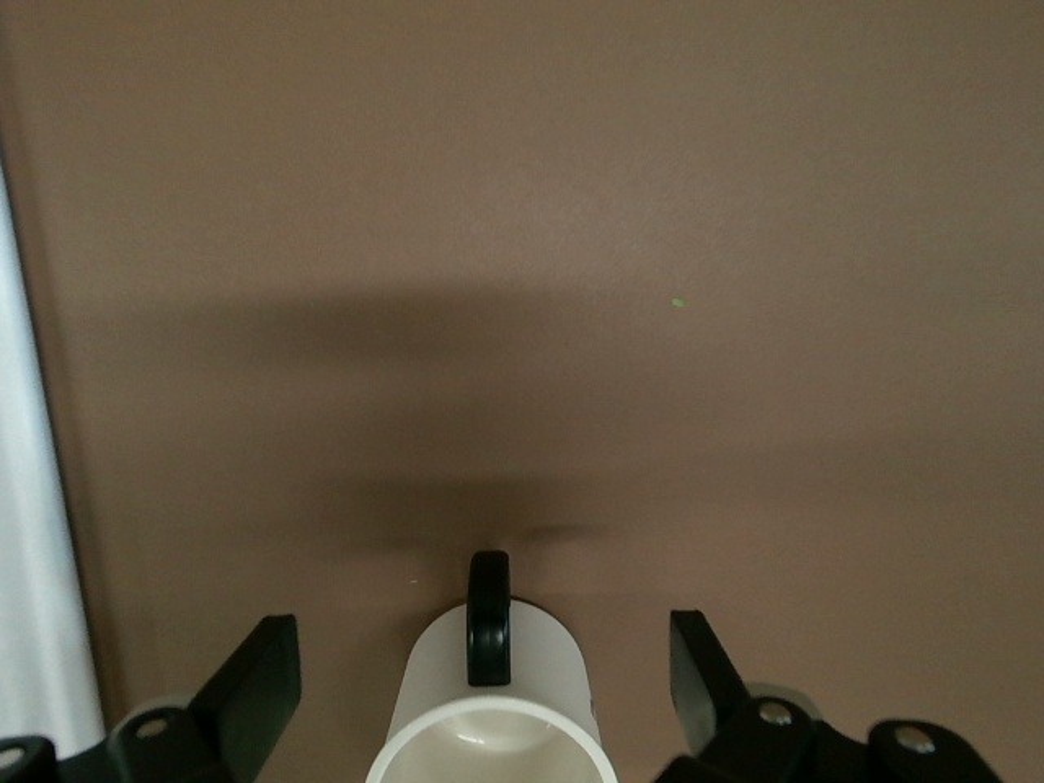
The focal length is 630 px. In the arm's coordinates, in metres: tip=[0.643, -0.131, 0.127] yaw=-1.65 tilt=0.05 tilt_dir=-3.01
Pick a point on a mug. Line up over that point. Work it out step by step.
Mug: pixel (491, 726)
Going straight down, the gripper lands at: (497, 479)
Error right in the image ≈ -0.006 m
Error up in the image ≈ -0.127 m
Image right, in the arm's axes = (cos(yaw), sin(yaw)) = (cos(-1.65), sin(-1.65)) = (-0.079, -0.997)
Image up, in the arm's axes = (-sin(yaw), cos(yaw)) = (0.997, -0.079)
Move = error right × image right + error up × image up = -0.006 × (-0.079, -0.997) + (-0.127) × (0.997, -0.079) = (-0.126, 0.016) m
New position = tip + move = (0.643, -0.131) + (-0.126, 0.016) = (0.517, -0.115) m
Distance to move = √((-0.126)² + 0.016²) = 0.127 m
Lined up before moving (within 0.02 m)? 0.127 ≥ 0.02, so no
